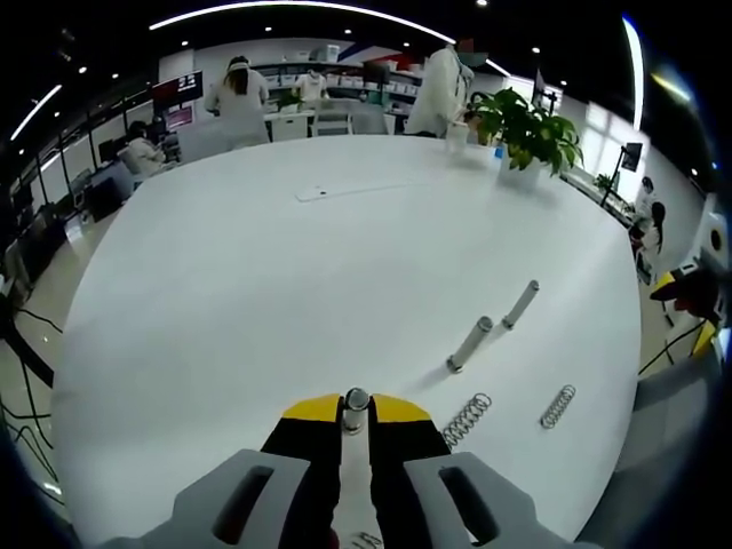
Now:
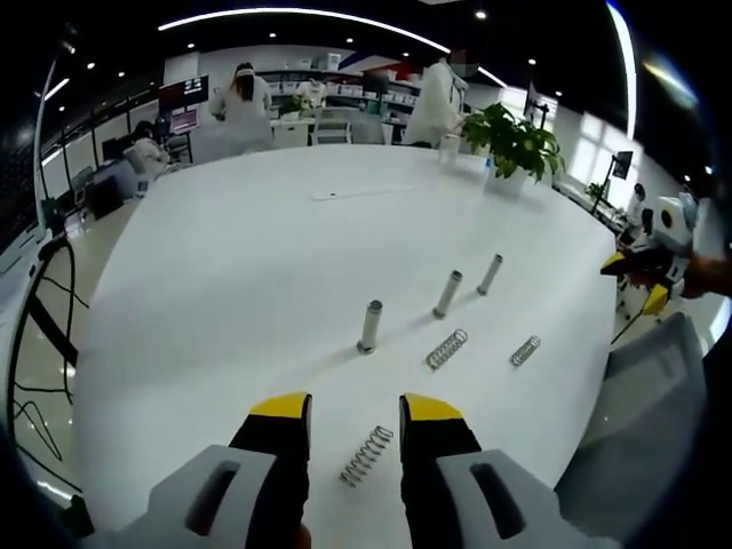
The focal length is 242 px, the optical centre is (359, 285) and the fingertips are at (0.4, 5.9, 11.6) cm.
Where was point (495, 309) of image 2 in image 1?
[524, 349]
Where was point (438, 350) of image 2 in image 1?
[457, 420]
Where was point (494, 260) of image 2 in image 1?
[528, 288]
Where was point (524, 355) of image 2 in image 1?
[557, 413]
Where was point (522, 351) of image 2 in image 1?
[554, 408]
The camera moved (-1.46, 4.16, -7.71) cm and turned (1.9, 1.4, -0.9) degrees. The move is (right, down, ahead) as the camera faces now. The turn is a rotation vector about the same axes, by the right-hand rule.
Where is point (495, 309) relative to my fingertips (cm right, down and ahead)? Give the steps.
In image 1: (524, 349)
Lens distortion: too large to triangulate
Estimated depth ≈ 27.3 cm
Right of the camera ≈ 17.3 cm
Down from the camera ≈ 3.0 cm
Offset = (right, down, depth) − fingertips = (17.3, 3.0, 27.3) − (0.4, 5.9, 11.6) = (16.9, -2.9, 15.7) cm
Between the fingers? no
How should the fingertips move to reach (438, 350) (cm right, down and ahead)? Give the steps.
In image 1: (457, 420)
Lens distortion: too large to triangulate
Estimated depth ≈ 21.3 cm
Right of the camera ≈ 7.4 cm
Down from the camera ≈ 6.1 cm
Offset = (right, down, depth) − fingertips = (7.4, 6.1, 21.3) − (0.4, 5.9, 11.6) = (7.0, 0.2, 9.7) cm
Between the fingers? no
